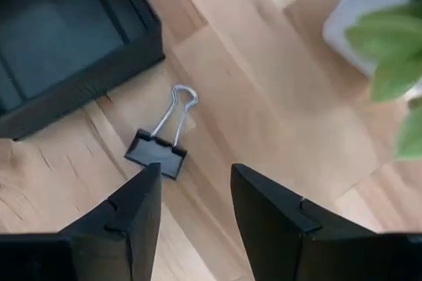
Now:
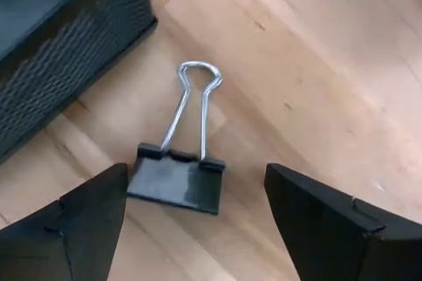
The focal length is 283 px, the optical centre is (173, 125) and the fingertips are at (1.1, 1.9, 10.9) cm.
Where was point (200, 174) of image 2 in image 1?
[171, 154]
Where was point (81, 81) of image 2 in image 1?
[112, 84]
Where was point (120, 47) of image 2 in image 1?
[140, 69]
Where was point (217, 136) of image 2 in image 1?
[187, 134]
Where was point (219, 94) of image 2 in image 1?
[194, 109]
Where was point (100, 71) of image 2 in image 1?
[125, 81]
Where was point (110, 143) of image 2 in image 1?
[120, 125]
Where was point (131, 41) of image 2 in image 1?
[147, 66]
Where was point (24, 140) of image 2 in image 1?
[69, 113]
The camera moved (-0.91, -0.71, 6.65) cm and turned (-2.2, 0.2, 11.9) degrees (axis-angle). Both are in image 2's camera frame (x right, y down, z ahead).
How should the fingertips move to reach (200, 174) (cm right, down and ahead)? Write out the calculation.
In image 1: (171, 154)
Lens distortion: small
Corrected for the turn = (171, 154) rotated by (2.2, -0.2, -11.9) degrees = (175, 143)
Shift in y = 143 − 174 = -31 px
Pixels from centre = 143 − 125 = 18 px
Depth = (focal length × move down − pixels from centre × move ahead) ÷ shift = (283 × (-0.71) − 18 × 6.65) ÷ (-31) = (-200.93 − 119.7) ÷ (-31) = -320.63 ÷ (-31) = 10.3 cm
Right of the camera = (x − centre x) × depth ÷ focal length = (200 − 173) × 10.3 ÷ 283 = 1.0 cm
Down from the camera = (y − centre y) × depth ÷ focal length = (174 − 125) × 10.3 ÷ 283 = 1.8 cm
Offset = (right, down, depth) − fingertips = (1.0, 1.8, 10.3) − (1.1, 1.9, 10.9) = (-0.1, -0.1, -0.6) cm
If I closed now, would that point be between the fingertips? yes
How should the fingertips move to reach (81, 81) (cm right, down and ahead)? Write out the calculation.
In image 1: (112, 84)
Lens distortion: small
Corrected for the turn = (112, 84) rotated by (2.2, -0.2, -11.9) degrees = (102, 87)
Shift in x = 102 − 81 = 21 px
Pixels from centre = 102 − 173 = -71 px
Depth = (focal length × move right − pixels from centre × move ahead) ÷ shift = (283 × (-0.91) − (-71) × 6.65) ÷ 21 = (-257.53 − (-472.15)) ÷ 21 = 214.62 ÷ 21 = 10.2 cm
Right of the camera = (x − centre x) × depth ÷ focal length = (81 − 173) × 10.2 ÷ 283 = -3.3 cm
Down from the camera = (y − centre y) × depth ÷ focal length = (81 − 125) × 10.2 ÷ 283 = -1.6 cm
Offset = (right, down, depth) − fingertips = (-3.3, -1.6, 10.2) − (1.1, 1.9, 10.9) = (-4.4, -3.5, -0.7) cm
If I closed now, would that point be between the fingertips? no
